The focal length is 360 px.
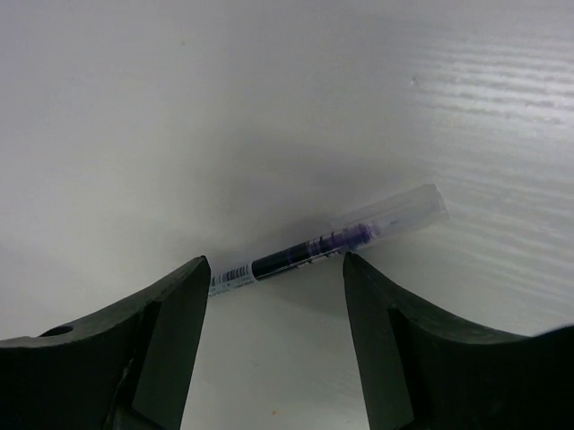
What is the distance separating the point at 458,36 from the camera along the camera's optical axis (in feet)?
0.407

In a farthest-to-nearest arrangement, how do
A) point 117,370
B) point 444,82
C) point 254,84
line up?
1. point 254,84
2. point 444,82
3. point 117,370

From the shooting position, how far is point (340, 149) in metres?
0.143

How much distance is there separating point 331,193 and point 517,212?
69mm

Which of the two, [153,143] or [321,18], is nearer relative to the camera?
[321,18]

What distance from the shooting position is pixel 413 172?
5.35 inches

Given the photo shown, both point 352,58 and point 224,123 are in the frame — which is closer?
point 352,58

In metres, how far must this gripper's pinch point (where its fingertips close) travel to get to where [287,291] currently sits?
0.018

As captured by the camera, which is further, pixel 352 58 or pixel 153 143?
pixel 153 143

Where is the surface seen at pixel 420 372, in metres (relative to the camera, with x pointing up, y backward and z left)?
(-0.028, -0.063, -0.023)

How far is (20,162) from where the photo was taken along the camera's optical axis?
7.78 inches

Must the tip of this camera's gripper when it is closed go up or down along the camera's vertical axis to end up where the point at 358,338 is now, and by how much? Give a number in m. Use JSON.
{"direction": "down", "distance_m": 0.022}

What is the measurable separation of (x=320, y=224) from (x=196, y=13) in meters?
0.106

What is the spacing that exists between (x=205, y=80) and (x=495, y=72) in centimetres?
11.4

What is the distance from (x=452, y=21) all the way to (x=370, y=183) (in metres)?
0.064

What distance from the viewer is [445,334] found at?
6.7 centimetres

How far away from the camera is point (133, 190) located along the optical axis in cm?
17.7

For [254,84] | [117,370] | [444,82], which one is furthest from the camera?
[254,84]

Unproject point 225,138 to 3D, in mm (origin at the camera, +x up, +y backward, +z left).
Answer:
(35, -157, 28)

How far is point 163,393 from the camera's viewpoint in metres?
0.094

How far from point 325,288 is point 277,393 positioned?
6.1 centimetres

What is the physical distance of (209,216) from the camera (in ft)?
0.545

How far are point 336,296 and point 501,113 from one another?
0.309 ft

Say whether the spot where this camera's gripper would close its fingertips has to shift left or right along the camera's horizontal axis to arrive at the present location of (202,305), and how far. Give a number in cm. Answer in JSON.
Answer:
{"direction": "left", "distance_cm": 2.8}

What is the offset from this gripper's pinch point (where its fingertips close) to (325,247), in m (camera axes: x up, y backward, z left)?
(0.006, -0.002, -0.021)

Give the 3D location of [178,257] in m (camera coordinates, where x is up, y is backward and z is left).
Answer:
(-0.020, -0.175, 0.055)

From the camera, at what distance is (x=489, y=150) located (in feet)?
0.417
